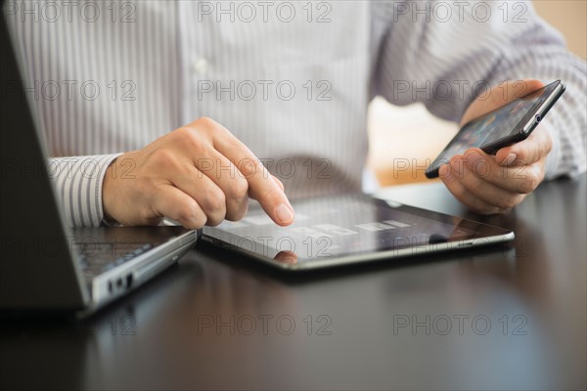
The span of the smartphone located at <501, 125> along its longest direction is 14.6 cm.
Tip to tip, the tablet computer located at <349, 232> measures about 25.2 cm.
